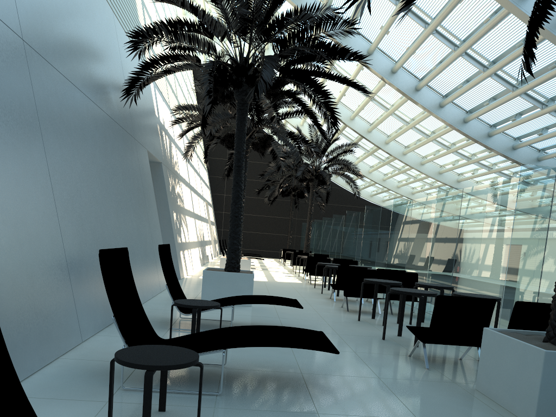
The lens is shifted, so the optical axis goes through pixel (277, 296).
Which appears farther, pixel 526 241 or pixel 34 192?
pixel 526 241

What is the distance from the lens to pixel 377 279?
873 cm

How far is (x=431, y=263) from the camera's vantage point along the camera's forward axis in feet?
31.0

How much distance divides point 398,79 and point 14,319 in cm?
1470

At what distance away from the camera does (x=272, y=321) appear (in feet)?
25.7

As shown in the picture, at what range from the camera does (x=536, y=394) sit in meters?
3.85

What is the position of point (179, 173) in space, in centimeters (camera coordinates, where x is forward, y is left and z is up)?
(1695, 351, 441)

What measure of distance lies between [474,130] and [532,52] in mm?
10629

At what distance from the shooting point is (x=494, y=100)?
14.1 m

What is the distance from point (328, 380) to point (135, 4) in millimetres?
12386

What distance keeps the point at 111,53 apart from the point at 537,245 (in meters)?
8.12

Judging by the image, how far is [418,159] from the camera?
2165 centimetres

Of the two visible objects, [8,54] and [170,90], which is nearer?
[8,54]

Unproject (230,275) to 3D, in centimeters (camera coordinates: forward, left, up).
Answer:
(923, 93, 41)

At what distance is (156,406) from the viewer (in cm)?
363

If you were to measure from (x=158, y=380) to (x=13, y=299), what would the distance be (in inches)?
55.0

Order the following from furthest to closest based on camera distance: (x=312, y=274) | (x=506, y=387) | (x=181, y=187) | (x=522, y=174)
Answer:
(x=181, y=187), (x=312, y=274), (x=522, y=174), (x=506, y=387)

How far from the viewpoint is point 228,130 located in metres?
13.6

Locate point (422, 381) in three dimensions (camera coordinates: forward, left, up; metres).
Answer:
(4.95, -1.51, -0.89)

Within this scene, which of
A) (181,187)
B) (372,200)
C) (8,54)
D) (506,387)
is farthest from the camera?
(372,200)

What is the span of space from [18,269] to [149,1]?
14.8 meters

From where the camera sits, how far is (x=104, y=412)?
11.3 feet
